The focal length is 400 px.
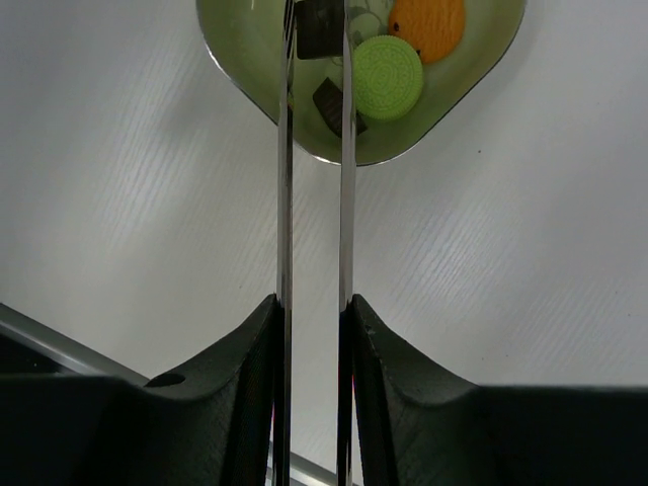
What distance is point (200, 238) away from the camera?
26.2cm

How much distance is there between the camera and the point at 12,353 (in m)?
0.290

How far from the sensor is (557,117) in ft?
0.752

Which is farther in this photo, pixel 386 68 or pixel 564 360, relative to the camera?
pixel 564 360

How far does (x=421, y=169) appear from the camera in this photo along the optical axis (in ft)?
0.793

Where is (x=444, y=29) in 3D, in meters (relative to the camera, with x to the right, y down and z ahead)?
(0.065, -0.117, 0.212)

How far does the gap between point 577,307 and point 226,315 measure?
233 millimetres

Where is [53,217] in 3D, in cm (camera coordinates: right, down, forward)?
(-18.3, -2.0, 26.6)

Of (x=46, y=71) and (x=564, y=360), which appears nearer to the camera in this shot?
(x=46, y=71)

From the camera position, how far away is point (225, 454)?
56 millimetres

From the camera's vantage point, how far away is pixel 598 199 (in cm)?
23.8

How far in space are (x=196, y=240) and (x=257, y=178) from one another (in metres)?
0.059

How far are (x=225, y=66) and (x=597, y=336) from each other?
28.2 centimetres

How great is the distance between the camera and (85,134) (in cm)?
25.1

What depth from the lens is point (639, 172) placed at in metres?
0.233

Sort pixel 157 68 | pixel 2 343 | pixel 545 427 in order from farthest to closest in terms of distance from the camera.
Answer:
pixel 2 343 > pixel 157 68 > pixel 545 427

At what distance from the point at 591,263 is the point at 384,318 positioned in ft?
0.443
